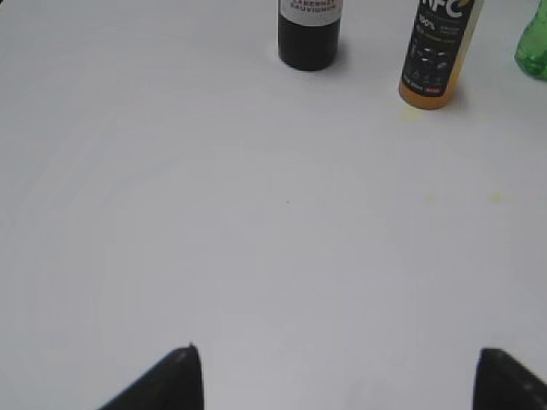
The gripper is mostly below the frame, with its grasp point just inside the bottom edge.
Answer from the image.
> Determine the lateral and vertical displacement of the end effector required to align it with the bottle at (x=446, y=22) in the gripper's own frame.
Right: 9.2 centimeters / up: 8.9 centimeters
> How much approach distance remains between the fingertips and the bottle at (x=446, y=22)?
38.5 centimeters
